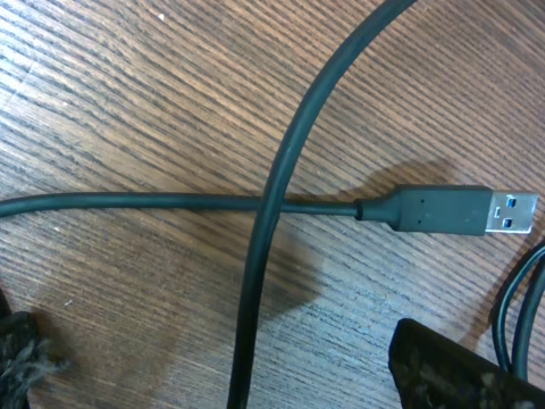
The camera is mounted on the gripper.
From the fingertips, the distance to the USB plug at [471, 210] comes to 8 centimetres.
